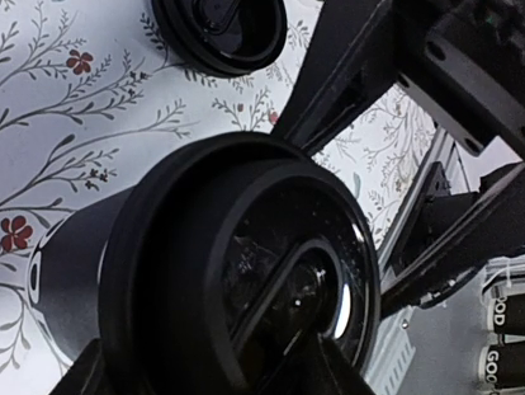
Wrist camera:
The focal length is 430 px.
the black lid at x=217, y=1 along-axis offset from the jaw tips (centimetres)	20
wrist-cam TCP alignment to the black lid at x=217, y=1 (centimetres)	0 to the right, 5 up
